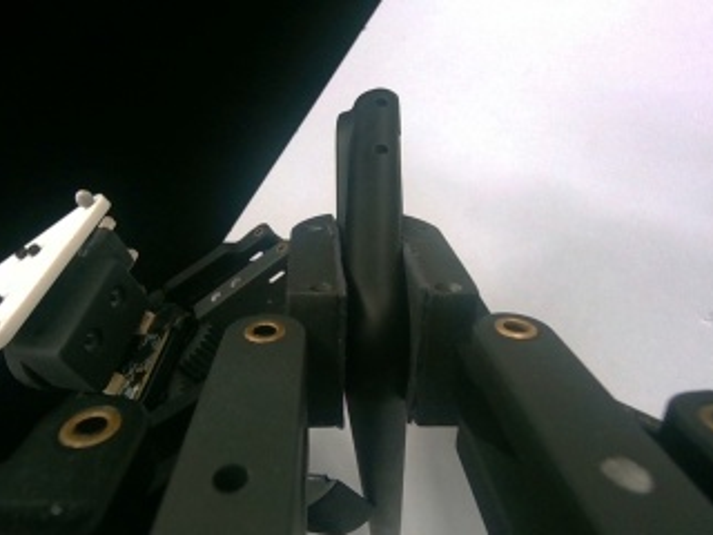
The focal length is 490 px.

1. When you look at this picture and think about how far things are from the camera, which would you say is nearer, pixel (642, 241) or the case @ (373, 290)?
the case @ (373, 290)
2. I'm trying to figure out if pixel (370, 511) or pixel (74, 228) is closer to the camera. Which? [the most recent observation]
pixel (370, 511)
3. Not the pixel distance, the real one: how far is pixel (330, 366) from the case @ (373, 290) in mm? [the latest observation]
16 mm
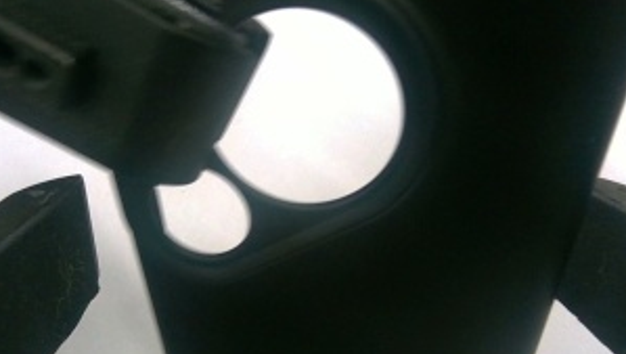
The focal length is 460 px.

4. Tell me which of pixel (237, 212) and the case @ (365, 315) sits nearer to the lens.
the case @ (365, 315)
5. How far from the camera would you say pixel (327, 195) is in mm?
254 mm
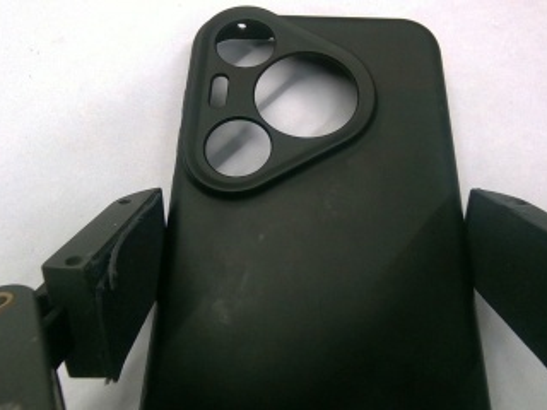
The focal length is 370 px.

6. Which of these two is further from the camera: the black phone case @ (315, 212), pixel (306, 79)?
pixel (306, 79)
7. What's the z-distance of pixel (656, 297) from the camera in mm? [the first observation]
218 mm
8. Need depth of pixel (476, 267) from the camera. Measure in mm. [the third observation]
84 mm
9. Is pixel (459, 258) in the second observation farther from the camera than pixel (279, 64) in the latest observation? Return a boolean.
false
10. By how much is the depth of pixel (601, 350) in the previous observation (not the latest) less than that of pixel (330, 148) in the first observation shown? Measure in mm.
263 mm
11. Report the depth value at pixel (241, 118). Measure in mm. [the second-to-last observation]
308 mm
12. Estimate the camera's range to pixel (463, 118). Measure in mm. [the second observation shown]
50 mm
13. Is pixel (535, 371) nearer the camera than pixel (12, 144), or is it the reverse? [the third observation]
pixel (535, 371)
